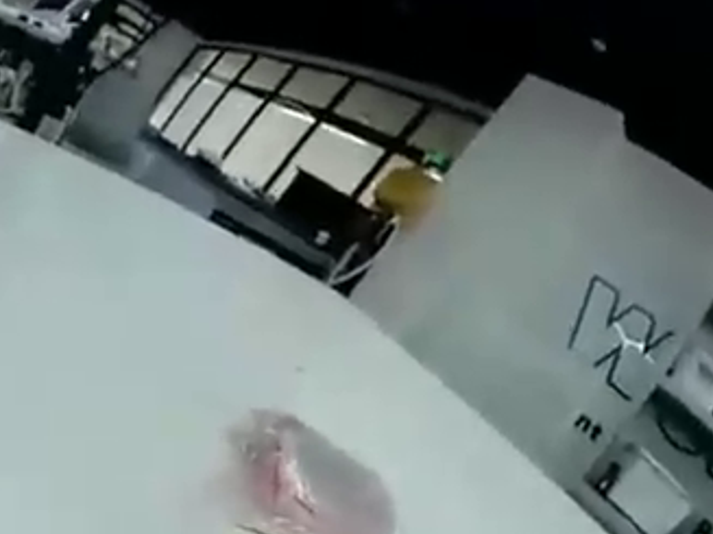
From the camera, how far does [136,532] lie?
10.3cm

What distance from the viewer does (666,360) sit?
169.2 centimetres

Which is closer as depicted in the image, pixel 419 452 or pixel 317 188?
pixel 419 452

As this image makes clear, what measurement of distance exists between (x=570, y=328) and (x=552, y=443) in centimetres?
70.2

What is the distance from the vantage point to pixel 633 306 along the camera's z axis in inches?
95.18

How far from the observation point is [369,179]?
4.362 metres

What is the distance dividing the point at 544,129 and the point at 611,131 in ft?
1.602

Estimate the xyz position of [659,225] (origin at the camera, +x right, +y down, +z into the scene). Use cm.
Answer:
(190.5, -38.6, 248.2)

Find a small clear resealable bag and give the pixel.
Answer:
[301,482]

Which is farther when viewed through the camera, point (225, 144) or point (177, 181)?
point (225, 144)

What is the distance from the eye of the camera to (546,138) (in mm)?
2960

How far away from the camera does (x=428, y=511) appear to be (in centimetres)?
25.4

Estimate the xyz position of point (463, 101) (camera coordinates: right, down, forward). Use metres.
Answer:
(0.981, -1.617, 4.097)

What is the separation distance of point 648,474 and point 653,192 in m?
1.798

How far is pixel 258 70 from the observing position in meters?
5.536

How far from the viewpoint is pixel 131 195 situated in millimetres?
567

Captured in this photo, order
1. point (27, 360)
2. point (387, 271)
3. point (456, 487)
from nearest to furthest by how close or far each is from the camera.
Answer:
point (27, 360), point (456, 487), point (387, 271)

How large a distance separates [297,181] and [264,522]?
13.497ft
